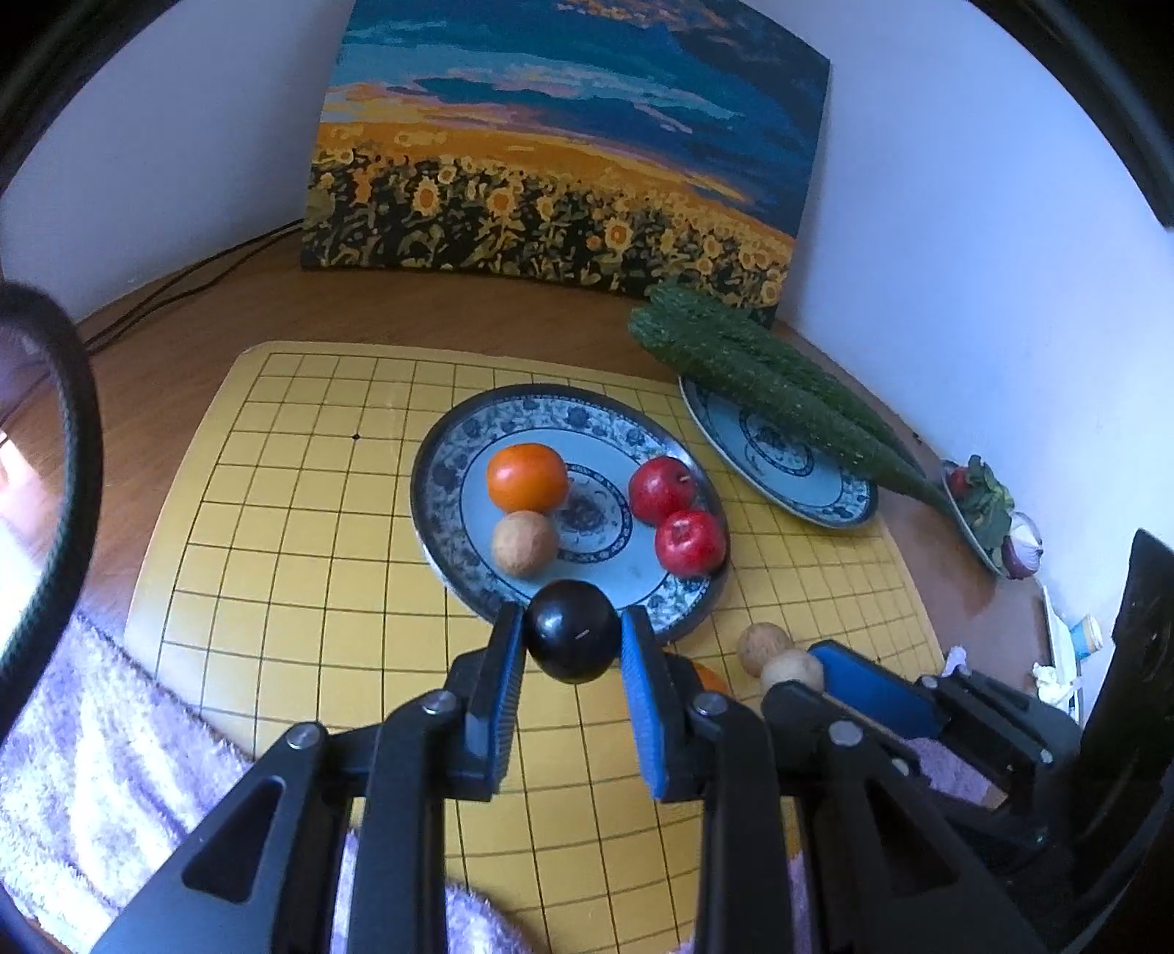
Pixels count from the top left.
**A robot reported the black round fruit at (573, 630) as the less distant object compared with the brown fruit at (523, 541). Was that report accurate?**
yes

**If the brown fruit at (523, 541) and the black round fruit at (573, 630) were slid sideways until both sat on one line of sight from the camera, which would be hidden behind the other, the black round fruit at (573, 630) or the brown fruit at (523, 541)?**
the brown fruit

